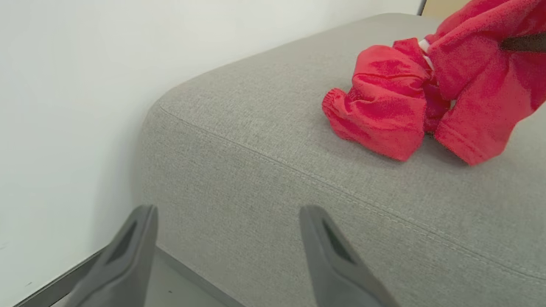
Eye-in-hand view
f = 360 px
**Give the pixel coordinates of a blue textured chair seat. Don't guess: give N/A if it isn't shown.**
N/A

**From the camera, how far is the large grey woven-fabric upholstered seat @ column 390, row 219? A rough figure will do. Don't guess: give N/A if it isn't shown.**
around 33 cm

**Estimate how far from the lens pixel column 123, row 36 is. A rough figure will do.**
around 44 cm

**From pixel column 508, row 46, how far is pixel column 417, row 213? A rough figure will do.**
around 16 cm

